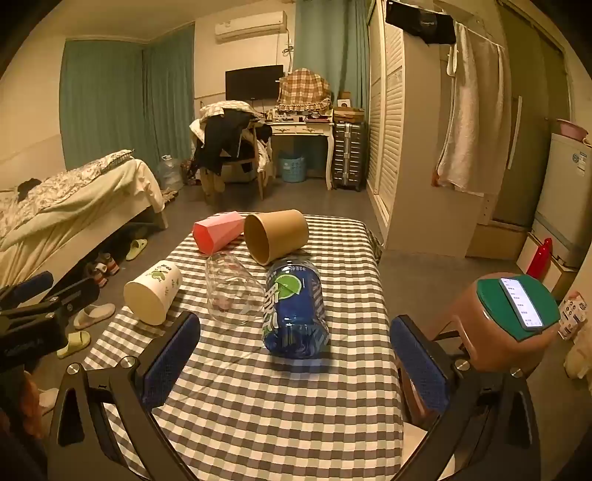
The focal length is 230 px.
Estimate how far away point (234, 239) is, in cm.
44.7
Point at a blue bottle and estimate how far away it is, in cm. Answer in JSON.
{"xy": [295, 326], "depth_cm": 20.1}
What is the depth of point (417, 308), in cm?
92.6
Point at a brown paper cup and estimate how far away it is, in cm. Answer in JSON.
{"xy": [272, 234], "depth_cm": 34.4}
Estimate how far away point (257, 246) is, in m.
0.406
